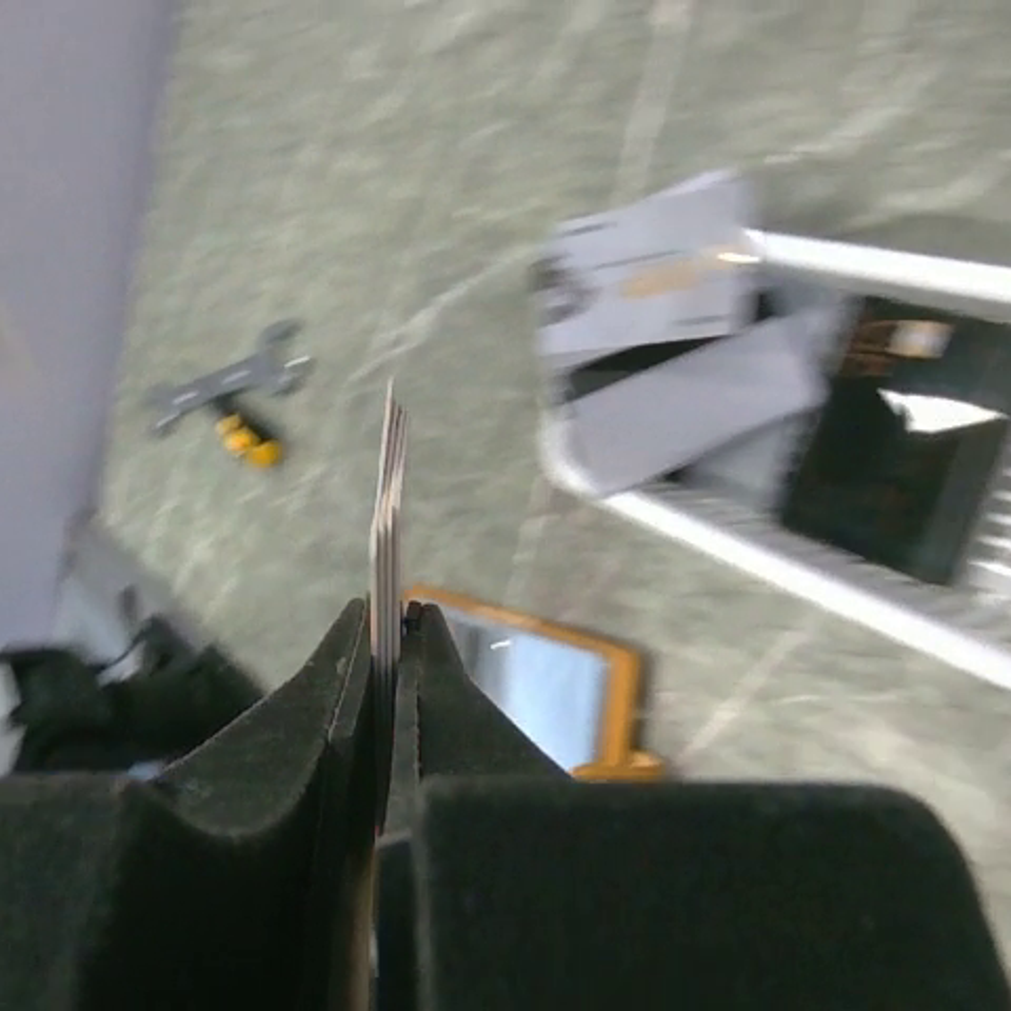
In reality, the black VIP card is 0.06 m wide.
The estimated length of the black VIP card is 0.08 m.
